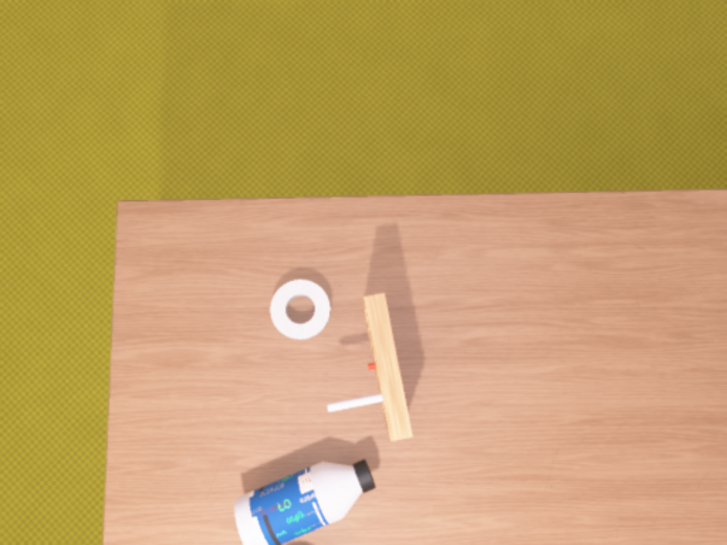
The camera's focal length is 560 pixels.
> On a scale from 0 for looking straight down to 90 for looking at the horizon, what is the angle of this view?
About 8°
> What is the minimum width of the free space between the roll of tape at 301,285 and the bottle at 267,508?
About 126mm
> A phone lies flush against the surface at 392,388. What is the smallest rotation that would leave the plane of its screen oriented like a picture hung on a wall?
About 90°
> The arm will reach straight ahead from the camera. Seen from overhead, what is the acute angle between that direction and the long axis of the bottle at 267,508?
About 65°
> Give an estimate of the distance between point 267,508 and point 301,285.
About 222mm
